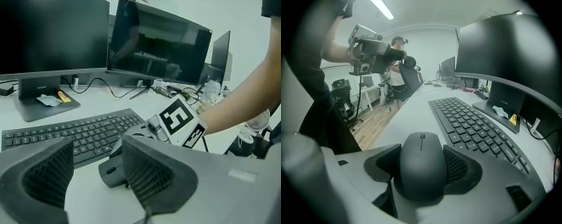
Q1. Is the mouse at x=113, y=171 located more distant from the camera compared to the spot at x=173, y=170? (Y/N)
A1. Y

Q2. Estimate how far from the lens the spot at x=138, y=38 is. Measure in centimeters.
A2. approximately 55.3 cm

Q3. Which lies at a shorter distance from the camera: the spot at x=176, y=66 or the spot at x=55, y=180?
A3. the spot at x=55, y=180

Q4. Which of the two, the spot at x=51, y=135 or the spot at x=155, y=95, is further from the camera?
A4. the spot at x=155, y=95

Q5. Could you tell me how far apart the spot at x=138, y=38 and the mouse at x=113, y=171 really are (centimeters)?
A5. approximately 55.4 cm

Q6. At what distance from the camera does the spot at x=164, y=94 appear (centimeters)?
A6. approximately 82.0 cm

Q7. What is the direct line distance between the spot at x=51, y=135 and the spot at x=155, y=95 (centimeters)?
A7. approximately 62.3 cm

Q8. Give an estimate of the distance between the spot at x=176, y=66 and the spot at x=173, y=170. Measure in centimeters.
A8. approximately 74.4 cm

